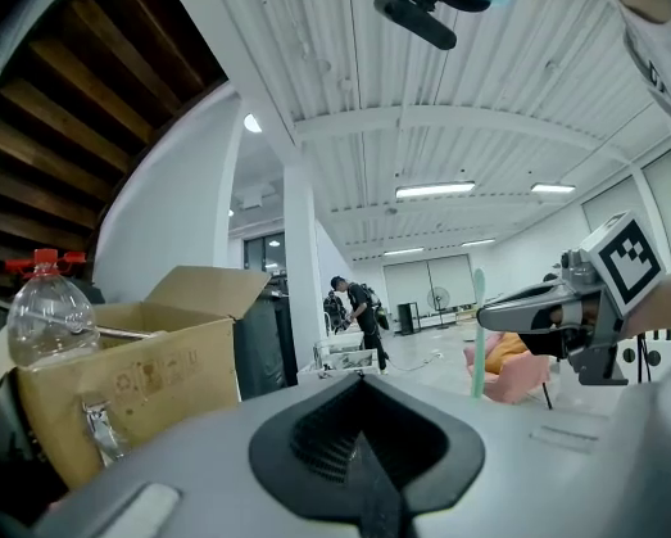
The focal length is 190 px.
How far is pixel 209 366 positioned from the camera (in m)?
0.443

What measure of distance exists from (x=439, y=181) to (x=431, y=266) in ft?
7.412

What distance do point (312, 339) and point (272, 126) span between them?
5.742ft

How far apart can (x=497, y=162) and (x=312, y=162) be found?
100.94 inches

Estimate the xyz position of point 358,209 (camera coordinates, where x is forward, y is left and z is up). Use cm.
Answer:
(328.3, -38.8, 103.0)

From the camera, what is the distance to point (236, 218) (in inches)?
204.57

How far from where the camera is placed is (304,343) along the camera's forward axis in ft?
4.922

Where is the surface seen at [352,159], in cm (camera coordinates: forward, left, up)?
(216.9, -17.7, 131.2)

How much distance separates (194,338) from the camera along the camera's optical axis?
1.345ft

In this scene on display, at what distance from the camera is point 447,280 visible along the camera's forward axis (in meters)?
4.160

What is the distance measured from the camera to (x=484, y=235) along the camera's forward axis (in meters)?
3.821

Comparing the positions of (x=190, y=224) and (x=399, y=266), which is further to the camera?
(x=399, y=266)

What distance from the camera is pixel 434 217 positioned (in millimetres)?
3578

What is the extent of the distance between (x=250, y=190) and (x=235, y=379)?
4458 millimetres

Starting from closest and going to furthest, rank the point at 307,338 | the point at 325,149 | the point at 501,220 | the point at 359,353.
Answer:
the point at 359,353 → the point at 307,338 → the point at 325,149 → the point at 501,220

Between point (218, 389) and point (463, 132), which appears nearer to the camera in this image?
point (218, 389)

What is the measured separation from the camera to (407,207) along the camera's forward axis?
3.190 meters
